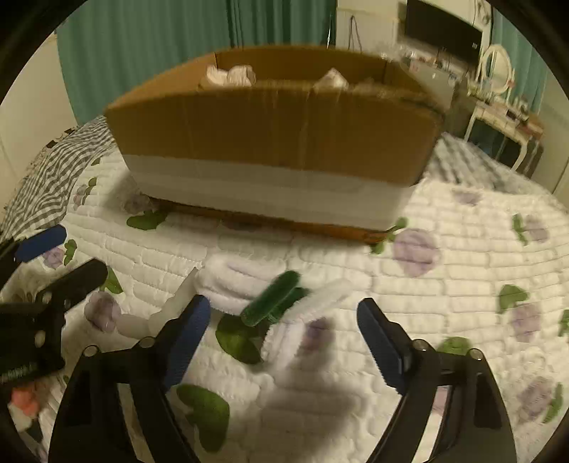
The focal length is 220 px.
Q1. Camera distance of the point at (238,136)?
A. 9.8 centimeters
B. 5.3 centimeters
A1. A

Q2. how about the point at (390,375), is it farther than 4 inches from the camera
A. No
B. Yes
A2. A

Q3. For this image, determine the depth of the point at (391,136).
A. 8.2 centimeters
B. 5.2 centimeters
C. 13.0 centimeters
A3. A

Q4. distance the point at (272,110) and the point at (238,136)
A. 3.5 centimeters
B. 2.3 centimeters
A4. B

